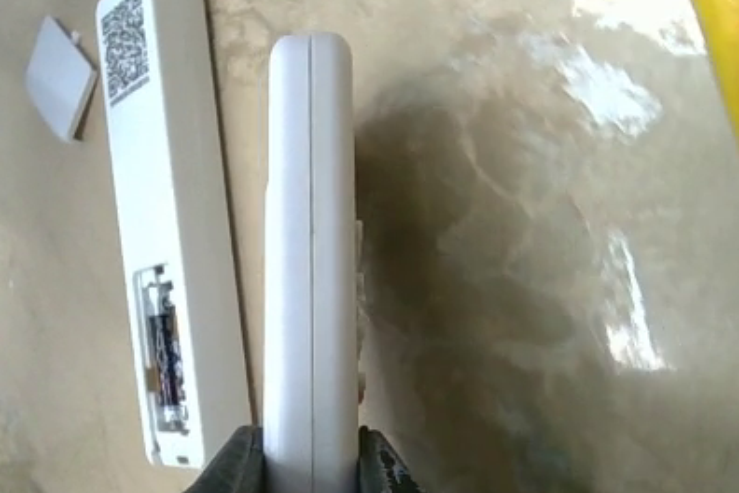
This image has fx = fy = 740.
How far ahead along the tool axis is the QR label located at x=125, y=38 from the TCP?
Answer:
Looks like 5.2 in.
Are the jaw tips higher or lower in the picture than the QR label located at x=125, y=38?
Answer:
In the picture, the jaw tips appear lower than the QR label located at x=125, y=38.
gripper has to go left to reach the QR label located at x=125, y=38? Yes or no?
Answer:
Yes.
